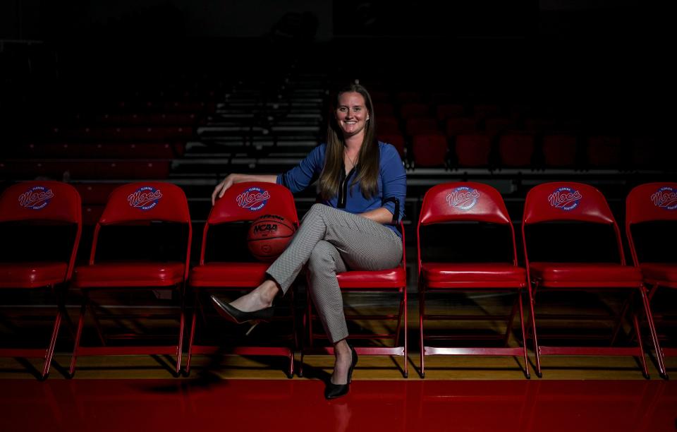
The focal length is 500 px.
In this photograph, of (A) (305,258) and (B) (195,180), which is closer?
(A) (305,258)

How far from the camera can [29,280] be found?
2.24 meters

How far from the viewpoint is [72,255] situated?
2.44 m

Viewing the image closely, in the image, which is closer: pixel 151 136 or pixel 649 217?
pixel 649 217

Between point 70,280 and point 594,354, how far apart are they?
2439 mm

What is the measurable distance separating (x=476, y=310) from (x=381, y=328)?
0.70 m

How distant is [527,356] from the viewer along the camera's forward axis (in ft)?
7.62

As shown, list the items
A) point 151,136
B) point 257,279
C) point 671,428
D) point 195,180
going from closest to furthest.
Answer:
point 671,428
point 257,279
point 195,180
point 151,136

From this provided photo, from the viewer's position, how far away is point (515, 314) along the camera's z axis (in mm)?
3092

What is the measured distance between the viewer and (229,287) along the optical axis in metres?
2.32

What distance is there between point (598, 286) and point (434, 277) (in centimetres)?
75

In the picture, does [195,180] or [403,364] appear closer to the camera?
[403,364]

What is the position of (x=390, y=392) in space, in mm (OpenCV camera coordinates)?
(212, 721, 2045)

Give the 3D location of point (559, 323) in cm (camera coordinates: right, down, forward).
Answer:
(130, 63, 294)

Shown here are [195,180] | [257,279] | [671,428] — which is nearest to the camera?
[671,428]

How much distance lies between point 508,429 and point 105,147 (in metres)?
5.72

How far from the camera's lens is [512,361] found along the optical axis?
2410 millimetres

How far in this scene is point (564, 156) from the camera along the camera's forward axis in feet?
18.5

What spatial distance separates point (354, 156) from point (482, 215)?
743mm

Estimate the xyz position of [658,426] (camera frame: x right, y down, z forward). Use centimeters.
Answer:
(111, 73, 174)

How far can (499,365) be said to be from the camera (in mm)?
2355

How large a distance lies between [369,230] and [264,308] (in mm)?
547

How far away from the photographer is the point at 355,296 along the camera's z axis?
3553 millimetres
